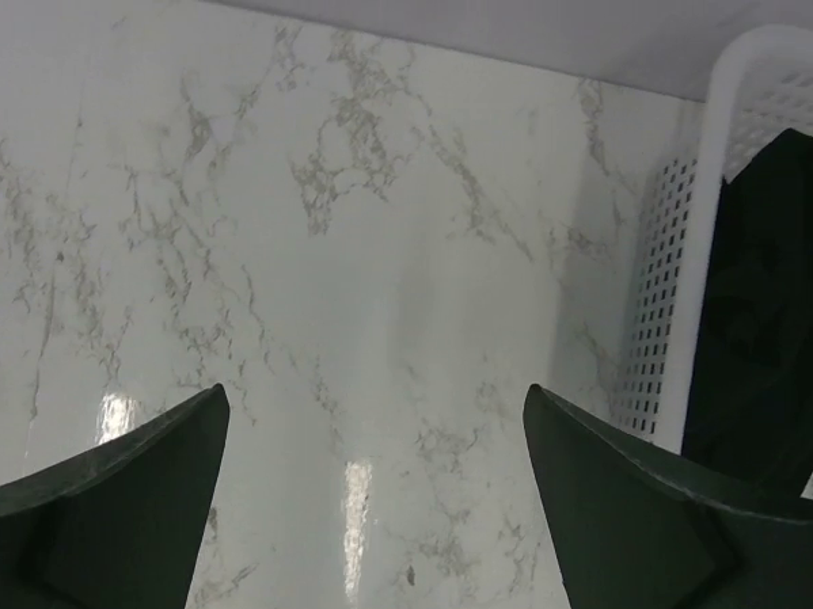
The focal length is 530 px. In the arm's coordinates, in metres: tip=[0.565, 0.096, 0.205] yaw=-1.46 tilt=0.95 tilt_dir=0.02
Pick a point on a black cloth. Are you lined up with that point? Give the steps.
Black cloth: at (777, 318)
Spot straight below the gripper: (335, 384)
Gap right in the picture: about 0.202 m
Gap up in the picture: about 0.033 m
Picture right, in the arm's axes = (cos(yaw), sin(yaw)) = (cos(-1.46), sin(-1.46)) = (0.111, -0.994)
Picture up, in the arm's axes = (-sin(yaw), cos(yaw)) = (0.994, 0.111)
Move = gap right * picture right + gap up * picture up = 0.202 * (0.111, -0.994) + 0.033 * (0.994, 0.111) = (0.055, -0.197) m
Goal = tip + move = (0.565, 0.096) + (0.055, -0.197) = (0.620, -0.101) m
Distance to move = sqrt(0.055^2 + (-0.197)^2) = 0.205 m
Lined up (within 0.02 m)? 0.205 >= 0.02, so no
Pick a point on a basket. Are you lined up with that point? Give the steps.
Basket: at (764, 75)
Spot straight below the gripper: (335, 384)
Gap right in the picture: about 0.221 m
Gap up in the picture: about 0.165 m
Picture right, in the arm's axes = (cos(yaw), sin(yaw)) = (cos(-1.46), sin(-1.46)) = (0.111, -0.994)
Picture up, in the arm's axes = (-sin(yaw), cos(yaw)) = (0.994, 0.111)
Move = gap right * picture right + gap up * picture up = 0.221 * (0.111, -0.994) + 0.165 * (0.994, 0.111) = (0.189, -0.201) m
Goal = tip + move = (0.565, 0.096) + (0.189, -0.201) = (0.754, -0.105) m
Distance to move = sqrt(0.189^2 + (-0.201)^2) = 0.276 m
Lined up (within 0.02 m)? 0.276 >= 0.02, so no
